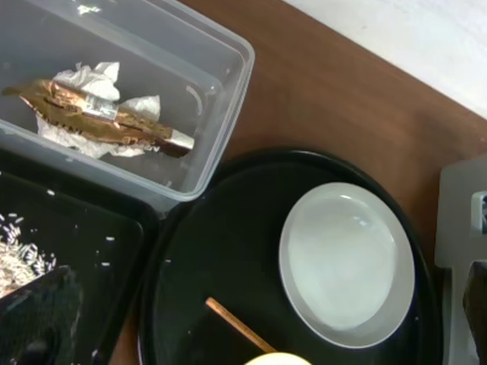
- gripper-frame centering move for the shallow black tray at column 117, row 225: Left 15.8 cm and down 16.9 cm.
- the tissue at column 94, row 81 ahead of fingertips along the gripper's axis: 29.9 cm.
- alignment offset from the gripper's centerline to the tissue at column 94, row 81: Left 17.7 cm and down 3.9 cm.
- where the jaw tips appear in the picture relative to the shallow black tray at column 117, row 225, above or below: Below.
